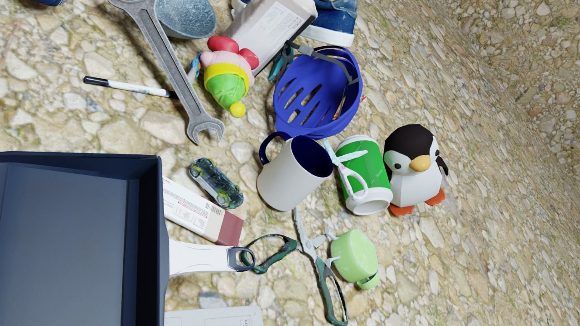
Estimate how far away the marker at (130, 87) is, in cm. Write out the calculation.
Edge pixels: (83, 78), (176, 95)
Physical size across the view ~ 13.4 cm
Size in pixels = sqrt((176 - 83)**2 + (95 - 78)**2) = 95 px
Focal length ~ 420 px
Depth = focal length * physical size / size in pixels = 420 * 13.4 / 95 = 59.2 cm
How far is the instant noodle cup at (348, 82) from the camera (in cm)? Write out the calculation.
Edge pixels: (315, 51), (336, 119)
Physical size across the view ~ 15.4 cm
Size in pixels = sqrt((336 - 315)**2 + (119 - 51)**2) = 71 px
Depth = focal length * physical size / size in pixels = 420 * 15.4 / 71 = 91.1 cm
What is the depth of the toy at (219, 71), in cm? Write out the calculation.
Edge pixels: (190, 70), (245, 111)
Physical size across the view ~ 11.0 cm
Size in pixels = sqrt((245 - 190)**2 + (111 - 70)**2) = 69 px
Depth = focal length * physical size / size in pixels = 420 * 11.0 / 69 = 67.0 cm
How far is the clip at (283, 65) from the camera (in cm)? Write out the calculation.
Edge pixels: (293, 47), (267, 80)
Physical size across the view ~ 8.5 cm
Size in pixels = sqrt((293 - 267)**2 + (80 - 47)**2) = 42 px
Depth = focal length * physical size / size in pixels = 420 * 8.5 / 42 = 85.0 cm
